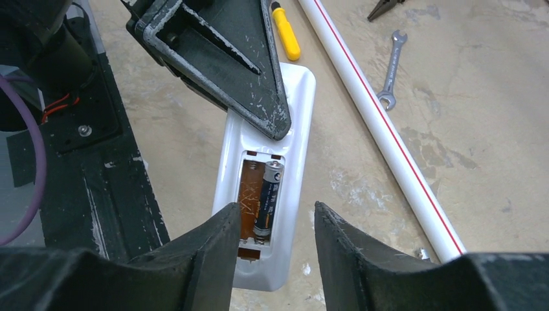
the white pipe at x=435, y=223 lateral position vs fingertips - 15.1 cm to the right.
